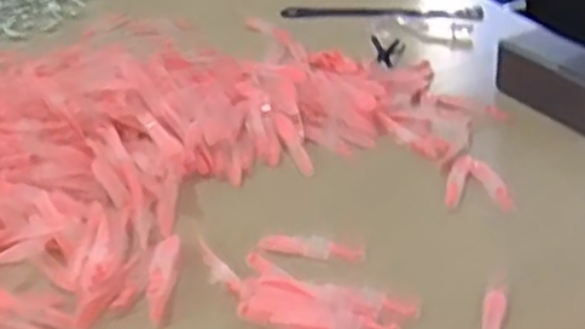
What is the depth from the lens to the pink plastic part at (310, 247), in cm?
58.4
